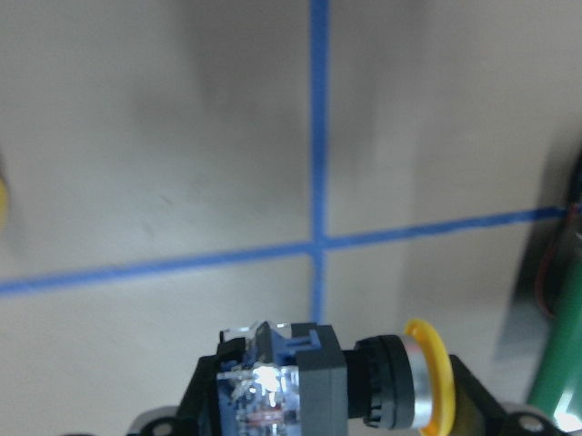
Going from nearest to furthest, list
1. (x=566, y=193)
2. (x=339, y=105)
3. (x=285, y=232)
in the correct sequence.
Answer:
(x=339, y=105) → (x=285, y=232) → (x=566, y=193)

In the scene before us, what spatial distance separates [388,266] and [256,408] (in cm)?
19.2

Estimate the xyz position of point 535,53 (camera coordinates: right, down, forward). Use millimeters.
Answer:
(143, -99, 249)

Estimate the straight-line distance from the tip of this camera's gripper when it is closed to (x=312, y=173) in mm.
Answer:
128

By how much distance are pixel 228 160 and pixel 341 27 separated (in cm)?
9.3

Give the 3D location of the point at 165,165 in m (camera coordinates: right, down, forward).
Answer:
(-0.071, -0.030, 0.235)

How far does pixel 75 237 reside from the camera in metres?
0.244

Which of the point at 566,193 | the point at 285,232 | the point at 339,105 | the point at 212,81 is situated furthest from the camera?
the point at 566,193

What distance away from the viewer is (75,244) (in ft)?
0.808

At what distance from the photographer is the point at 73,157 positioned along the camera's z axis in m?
0.223

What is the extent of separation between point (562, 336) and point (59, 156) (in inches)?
12.47

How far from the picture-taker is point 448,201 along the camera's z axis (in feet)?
0.936

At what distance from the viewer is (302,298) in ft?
0.982

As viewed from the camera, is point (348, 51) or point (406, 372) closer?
point (406, 372)

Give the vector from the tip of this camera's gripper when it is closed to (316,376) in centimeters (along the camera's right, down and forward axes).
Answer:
(-0.6, -1.1, -3.4)

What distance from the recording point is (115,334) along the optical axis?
0.281m

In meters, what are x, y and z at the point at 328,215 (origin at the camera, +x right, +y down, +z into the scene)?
(0.023, -0.003, 0.272)

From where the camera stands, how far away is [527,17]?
23.8 centimetres

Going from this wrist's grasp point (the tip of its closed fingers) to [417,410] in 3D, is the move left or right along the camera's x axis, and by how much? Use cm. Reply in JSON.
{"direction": "right", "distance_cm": 2.7}

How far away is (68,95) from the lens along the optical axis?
0.685 feet

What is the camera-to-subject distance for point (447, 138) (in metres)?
0.263

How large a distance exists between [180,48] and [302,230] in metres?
0.128

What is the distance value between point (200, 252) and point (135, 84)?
0.349 ft

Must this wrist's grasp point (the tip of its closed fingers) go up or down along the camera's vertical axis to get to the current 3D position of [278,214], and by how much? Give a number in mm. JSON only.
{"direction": "up", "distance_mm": 61}

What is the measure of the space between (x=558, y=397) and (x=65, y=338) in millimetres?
331

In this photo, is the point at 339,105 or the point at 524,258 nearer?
the point at 339,105
